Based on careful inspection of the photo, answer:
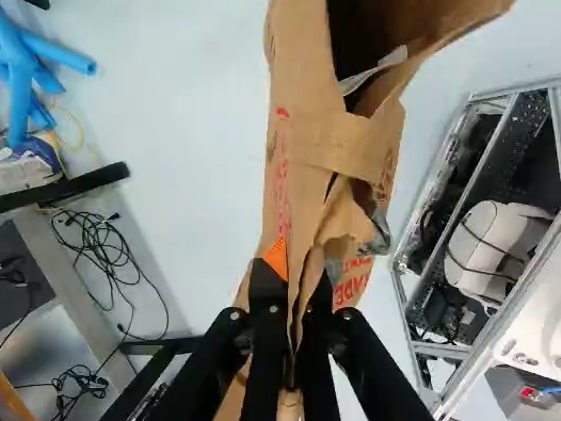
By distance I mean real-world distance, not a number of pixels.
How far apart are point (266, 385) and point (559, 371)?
419mm

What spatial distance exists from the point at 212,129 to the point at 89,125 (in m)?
0.558

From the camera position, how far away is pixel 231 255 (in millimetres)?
1071

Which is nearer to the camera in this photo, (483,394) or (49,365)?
(483,394)

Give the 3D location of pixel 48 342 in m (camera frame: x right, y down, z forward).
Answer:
(-1.076, 0.614, 1.197)

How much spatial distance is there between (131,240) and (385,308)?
3.728 feet

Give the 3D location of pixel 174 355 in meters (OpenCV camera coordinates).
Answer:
(-0.525, 0.718, 1.279)

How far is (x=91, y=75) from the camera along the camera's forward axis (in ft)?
3.192

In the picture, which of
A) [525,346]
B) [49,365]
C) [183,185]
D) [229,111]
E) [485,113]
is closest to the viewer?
[525,346]

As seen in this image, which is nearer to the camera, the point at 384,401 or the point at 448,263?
the point at 384,401

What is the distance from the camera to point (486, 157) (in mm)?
456

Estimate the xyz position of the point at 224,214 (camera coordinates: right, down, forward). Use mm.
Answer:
(-221, 17, 1017)

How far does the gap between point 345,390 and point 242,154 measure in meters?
1.111

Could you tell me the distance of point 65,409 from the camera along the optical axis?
104.7 cm

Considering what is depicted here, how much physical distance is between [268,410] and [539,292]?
1.179ft

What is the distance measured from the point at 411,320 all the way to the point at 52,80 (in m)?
1.481

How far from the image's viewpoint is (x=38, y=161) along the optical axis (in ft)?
3.474

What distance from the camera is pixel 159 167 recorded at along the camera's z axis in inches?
40.47

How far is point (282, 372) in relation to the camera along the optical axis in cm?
10.4

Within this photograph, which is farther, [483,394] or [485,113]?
[483,394]

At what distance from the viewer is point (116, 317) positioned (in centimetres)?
141.4

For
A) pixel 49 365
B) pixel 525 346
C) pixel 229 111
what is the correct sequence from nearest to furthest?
pixel 525 346
pixel 229 111
pixel 49 365

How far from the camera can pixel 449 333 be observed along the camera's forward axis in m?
0.483
